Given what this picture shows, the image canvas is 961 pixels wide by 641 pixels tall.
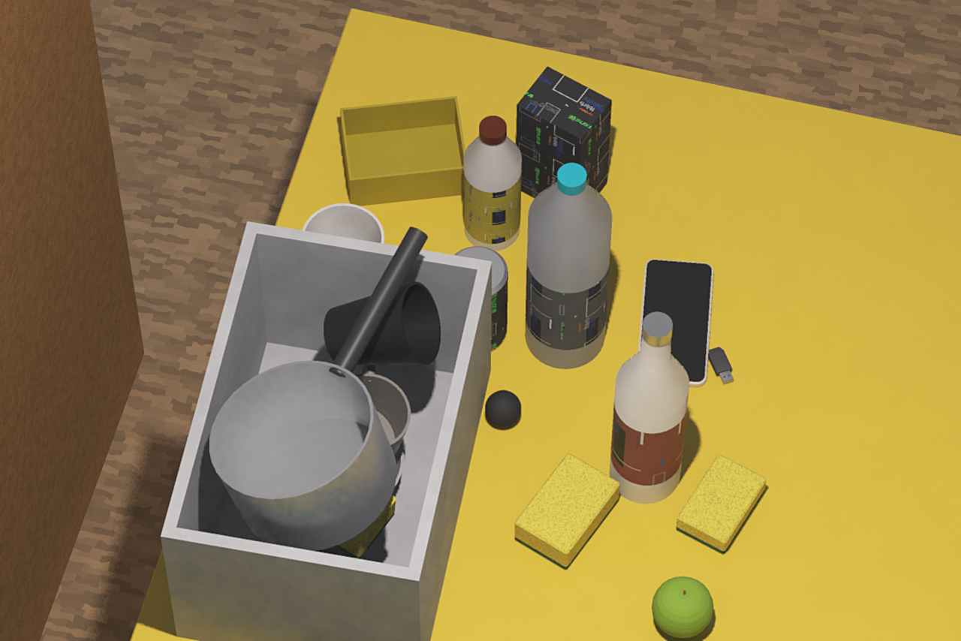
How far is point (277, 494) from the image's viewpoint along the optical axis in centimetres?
347.5

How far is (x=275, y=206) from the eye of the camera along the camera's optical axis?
4.985 m

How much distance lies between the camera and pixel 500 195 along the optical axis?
3.742 m

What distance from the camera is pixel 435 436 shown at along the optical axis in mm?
3705

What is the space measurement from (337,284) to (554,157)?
0.307 metres

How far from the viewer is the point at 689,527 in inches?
142.74

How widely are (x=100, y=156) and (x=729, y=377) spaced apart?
101.8cm

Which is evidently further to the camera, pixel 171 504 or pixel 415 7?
pixel 415 7

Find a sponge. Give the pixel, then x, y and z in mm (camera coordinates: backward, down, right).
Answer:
(721, 504), at (-3633, 194, 254)

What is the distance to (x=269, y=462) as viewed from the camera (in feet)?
11.496

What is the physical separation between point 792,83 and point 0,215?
1.534 m

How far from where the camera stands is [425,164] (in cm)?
389.3

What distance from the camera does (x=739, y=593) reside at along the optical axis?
3.609 m

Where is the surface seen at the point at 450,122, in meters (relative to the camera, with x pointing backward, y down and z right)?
(-3.919, -0.225, -0.035)

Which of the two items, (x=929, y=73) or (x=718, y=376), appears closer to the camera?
(x=718, y=376)

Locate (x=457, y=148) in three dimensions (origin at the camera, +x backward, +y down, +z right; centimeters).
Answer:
(-390.4, -19.5, -2.6)

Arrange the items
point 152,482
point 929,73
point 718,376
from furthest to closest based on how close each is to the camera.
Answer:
point 929,73 > point 152,482 > point 718,376

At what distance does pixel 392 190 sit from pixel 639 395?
0.490 m
